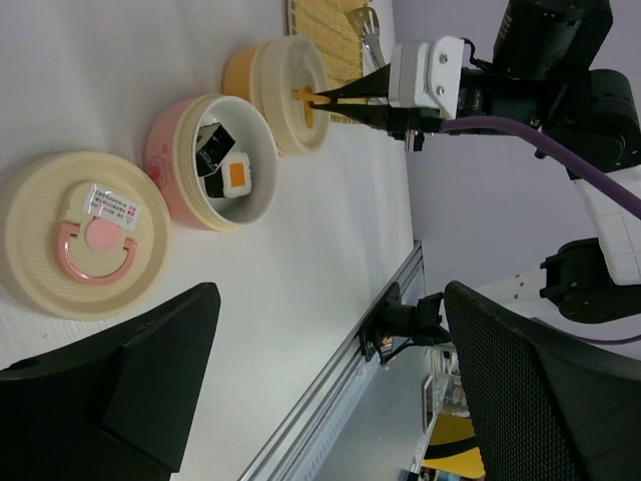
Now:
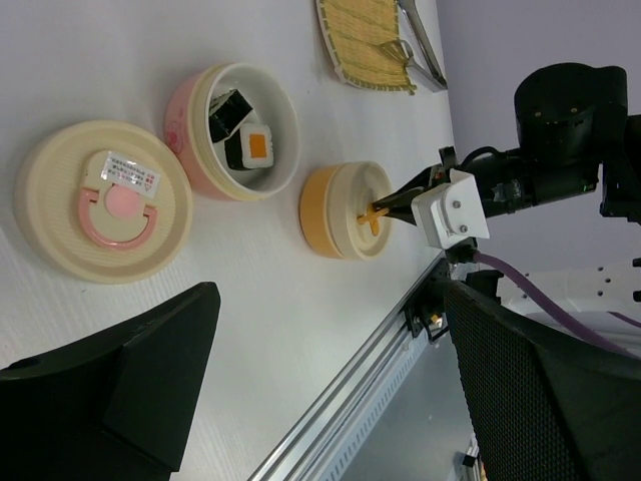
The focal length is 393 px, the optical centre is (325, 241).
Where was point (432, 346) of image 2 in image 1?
[382, 369]
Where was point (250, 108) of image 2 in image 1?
[233, 142]
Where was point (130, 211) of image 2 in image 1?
[110, 245]
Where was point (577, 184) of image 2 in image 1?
moved
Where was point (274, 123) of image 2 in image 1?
[253, 153]
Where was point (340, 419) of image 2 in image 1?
[298, 446]
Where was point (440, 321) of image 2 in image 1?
[390, 344]
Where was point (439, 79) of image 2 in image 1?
hidden
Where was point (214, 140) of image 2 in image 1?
[200, 174]
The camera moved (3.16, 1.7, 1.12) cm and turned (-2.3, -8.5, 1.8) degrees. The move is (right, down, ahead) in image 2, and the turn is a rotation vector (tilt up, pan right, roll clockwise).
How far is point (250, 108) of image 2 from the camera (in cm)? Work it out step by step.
In image 1: (233, 142)
Lens distortion: small
With the camera's turn undone = (233, 142) rotated by (2.3, 8.5, -1.8) degrees = (289, 130)
Shift in x = 289 − 250 = 39 px
Pixels from centre = 289 − 325 = -36 px
Depth = (focal length × move right − pixels from centre × move ahead) ÷ shift = (393 × 3.16 − (-36) × 1.12) ÷ 39 = (1241.88 − (-40.32)) ÷ 39 = 1282.2 ÷ 39 = 32.9 cm
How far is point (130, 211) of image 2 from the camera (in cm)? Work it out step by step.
In image 1: (110, 245)
Lens distortion: small
With the camera's turn undone = (110, 245) rotated by (2.3, 8.5, -1.8) degrees = (181, 235)
Shift in x = 181 − 130 = 51 px
Pixels from centre = 181 − 325 = -144 px
Depth = (focal length × move right − pixels from centre × move ahead) ÷ shift = (393 × 3.16 − (-144) × 1.12) ÷ 51 = (1241.88 − (-161.28)) ÷ 51 = 1403.16 ÷ 51 = 27.5 cm
